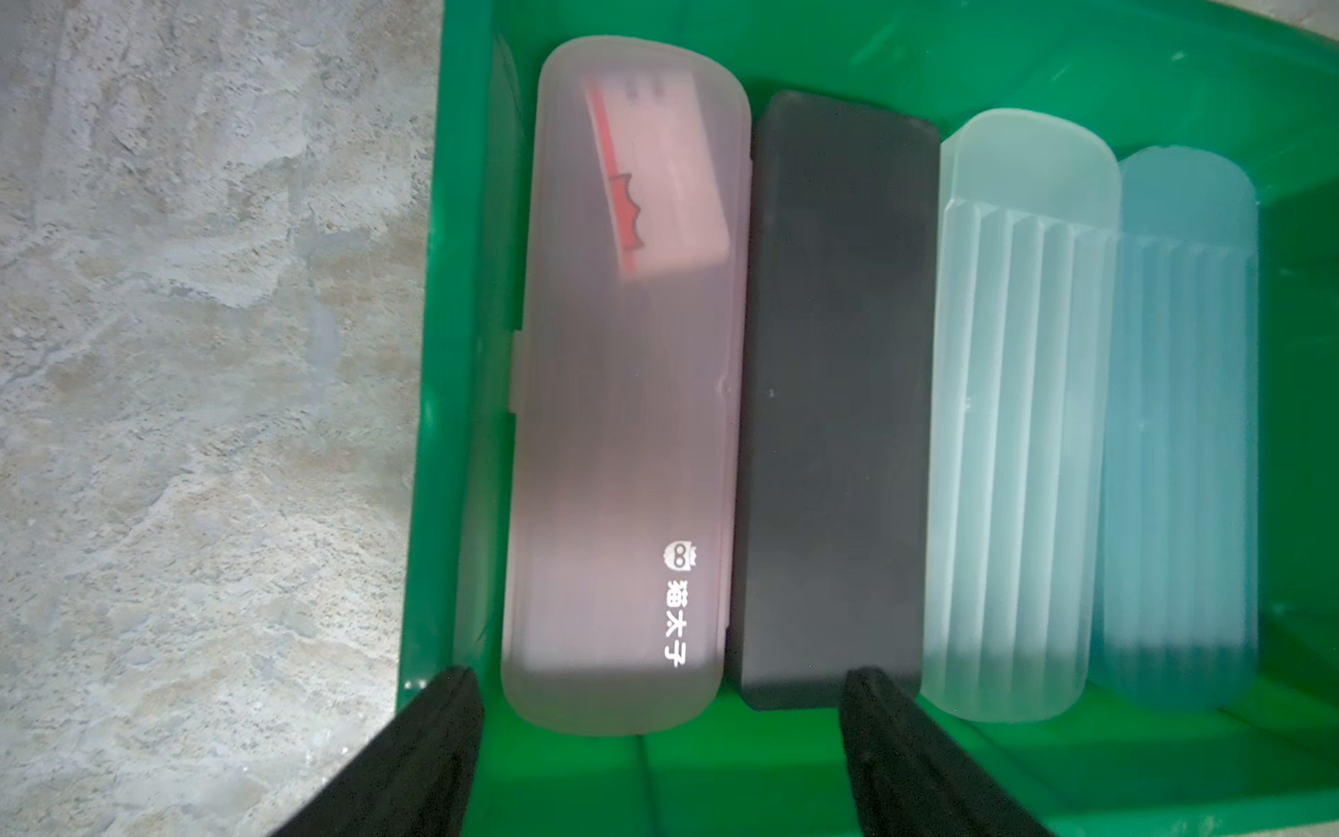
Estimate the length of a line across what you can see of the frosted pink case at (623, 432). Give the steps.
Physical span ≈ 20.9 cm
Edges: (608, 734), (643, 41)
Span in pixels = √((643 − 608)² + (734 − 41)²) = 694 px
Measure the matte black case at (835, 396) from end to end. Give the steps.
Physical span ≈ 19.3 cm
Edges: (822, 706), (848, 102)
Span in pixels = √((848 − 822)² + (706 − 102)²) = 605 px
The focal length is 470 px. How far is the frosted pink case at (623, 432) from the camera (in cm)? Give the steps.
Depth = focal length × physical span ÷ span in pixels = 470 × 20.9 ÷ 694 = 14.2 cm
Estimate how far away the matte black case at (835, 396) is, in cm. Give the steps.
Depth = focal length × physical span ÷ span in pixels = 470 × 19.3 ÷ 605 = 15.0 cm
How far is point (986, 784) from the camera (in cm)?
6.5
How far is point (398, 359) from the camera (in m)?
0.164
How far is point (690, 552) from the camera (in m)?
0.154
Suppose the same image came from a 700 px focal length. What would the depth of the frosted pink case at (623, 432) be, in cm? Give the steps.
Depth = focal length × physical span ÷ span in pixels = 700 × 20.9 ÷ 694 = 21.1 cm
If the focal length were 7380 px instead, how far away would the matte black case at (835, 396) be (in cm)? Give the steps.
Depth = focal length × physical span ÷ span in pixels = 7380 × 19.3 ÷ 605 = 235.4 cm
